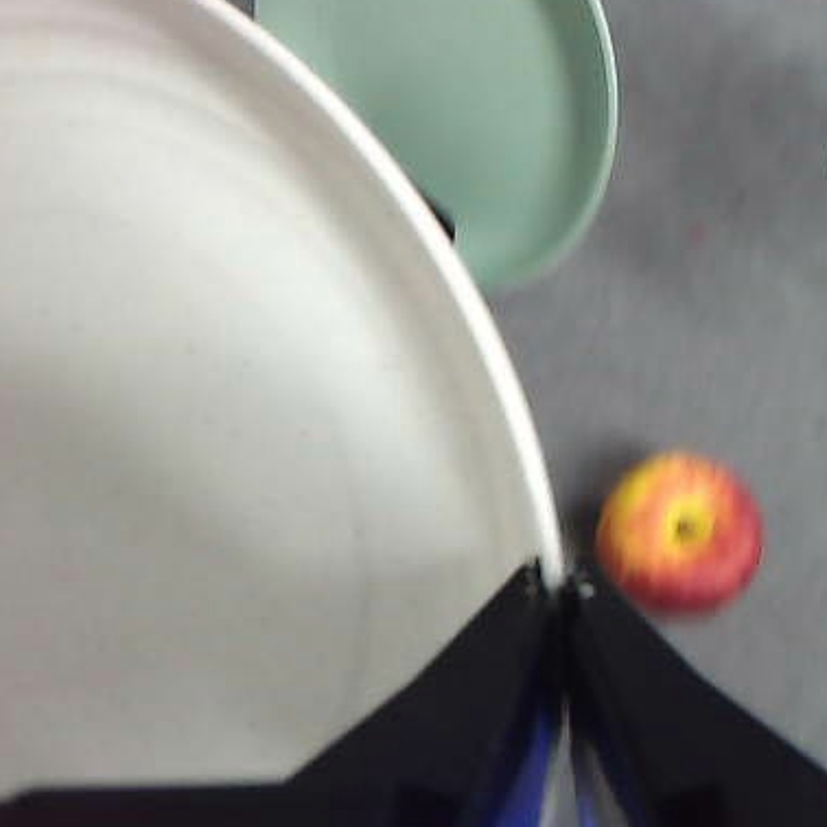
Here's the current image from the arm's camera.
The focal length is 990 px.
To pick up the apple at column 679, row 521, how wide is it across in m? Leave out the unit.
0.07

